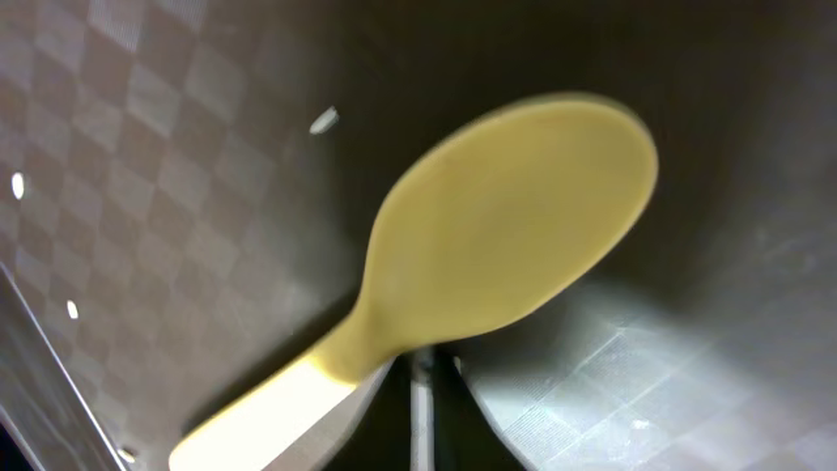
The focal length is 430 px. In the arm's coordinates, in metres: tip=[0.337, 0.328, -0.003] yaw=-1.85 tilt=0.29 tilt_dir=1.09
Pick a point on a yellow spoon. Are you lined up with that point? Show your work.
Yellow spoon: pixel (518, 200)
Spot straight below the gripper: (419, 374)
Gap right in the image: about 0.019 m
Gap up in the image: about 0.046 m
Image right, in the arm's axes = (cos(yaw), sin(yaw)) = (cos(-1.85), sin(-1.85)) = (-0.276, -0.961)
Image up, in the arm's axes = (-sin(yaw), cos(yaw)) = (0.961, -0.276)
Move = gap right * image right + gap up * image up = 0.019 * (-0.276, -0.961) + 0.046 * (0.961, -0.276) = (0.039, -0.031) m
Target = tip + move = (0.337, 0.328) + (0.039, -0.031) = (0.376, 0.297) m
Length of the move = sqrt(0.039^2 + (-0.031)^2) = 0.050 m
Lined up (within 0.02 m)? 0.050 >= 0.02, so no
